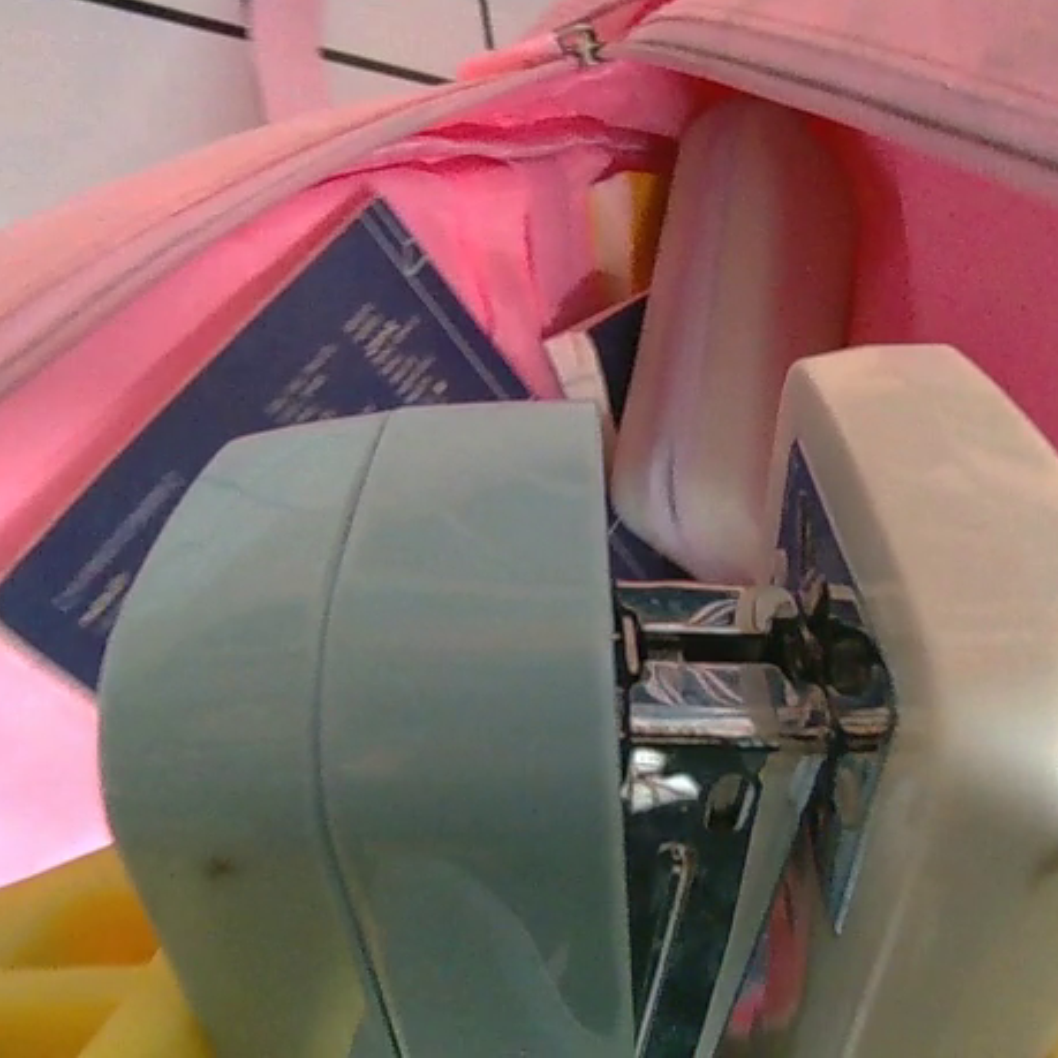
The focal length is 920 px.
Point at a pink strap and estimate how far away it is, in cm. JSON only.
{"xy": [280, 3], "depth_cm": 28.0}
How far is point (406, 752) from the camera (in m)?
0.04
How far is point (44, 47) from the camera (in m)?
0.23
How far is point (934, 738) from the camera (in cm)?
4.4
